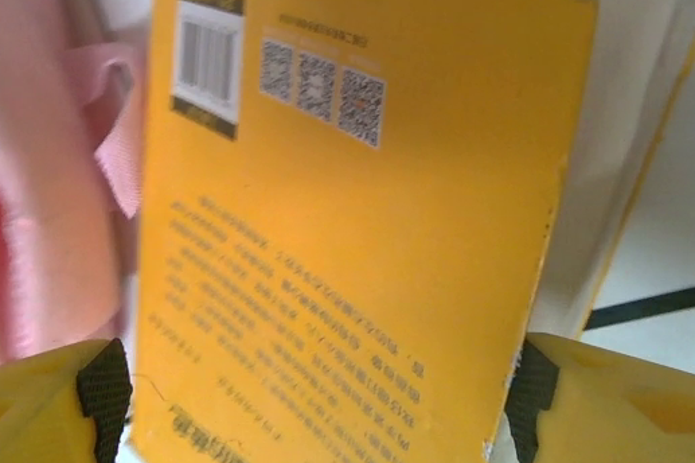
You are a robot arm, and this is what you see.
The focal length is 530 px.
Query: Is the bag at x=7, y=109 positioned right of where the gripper is? Write 1 for yes and 0 for no.
Result: 0
Query: Taking the bag at x=7, y=109 as the fixed target, in which direction, right or left, must the yellow book at x=343, y=190 travel within the frame?
Result: left
Query: With respect to the bag at x=7, y=109, where is the yellow book at x=343, y=190 in depth from the camera: closer or farther?
Result: closer
Query: If the goal is to widen the gap to the yellow book at x=343, y=190, should the gripper travel up or down in the image?
Result: down
Query: Tell me whether the yellow book at x=343, y=190 needs to go down or up in the image to reach the bag at x=7, y=109.
Result: up
